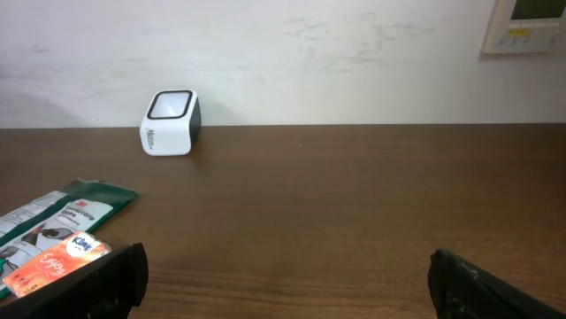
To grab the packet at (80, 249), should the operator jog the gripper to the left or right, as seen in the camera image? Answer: left
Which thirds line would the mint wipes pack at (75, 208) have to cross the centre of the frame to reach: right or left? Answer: right
